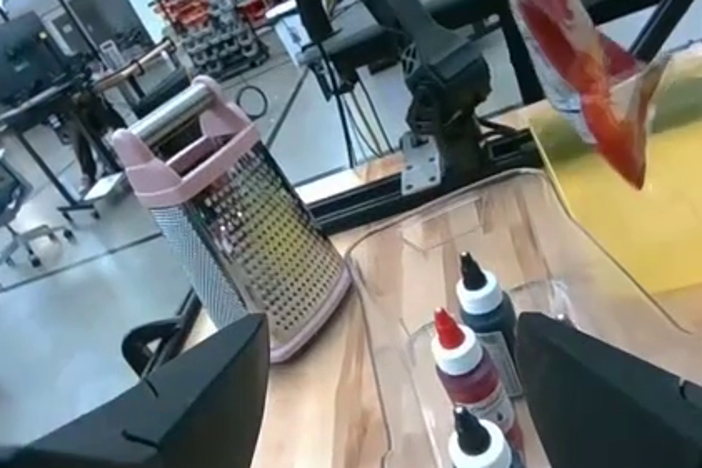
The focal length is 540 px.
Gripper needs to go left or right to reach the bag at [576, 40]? right
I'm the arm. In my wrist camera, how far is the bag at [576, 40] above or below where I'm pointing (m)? up 0.057m
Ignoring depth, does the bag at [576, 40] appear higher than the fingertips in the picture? yes
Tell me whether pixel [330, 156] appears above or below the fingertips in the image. above
